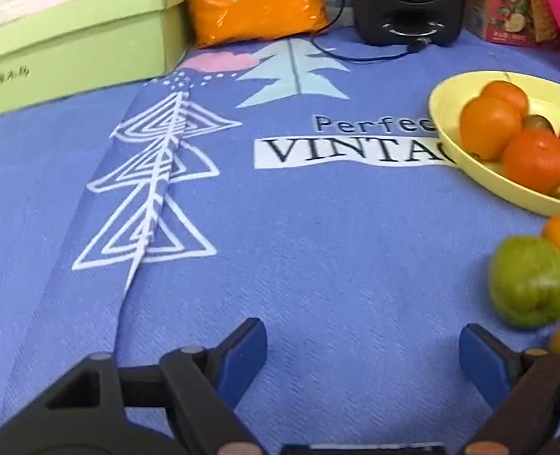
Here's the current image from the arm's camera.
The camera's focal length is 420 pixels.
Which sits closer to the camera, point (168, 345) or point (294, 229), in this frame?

Point (168, 345), it seems.

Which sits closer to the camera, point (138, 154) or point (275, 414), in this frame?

Point (275, 414), it seems.

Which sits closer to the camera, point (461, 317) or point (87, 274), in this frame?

Point (461, 317), it seems.

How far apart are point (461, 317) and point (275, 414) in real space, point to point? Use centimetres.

About 8.6 cm, straight-line.

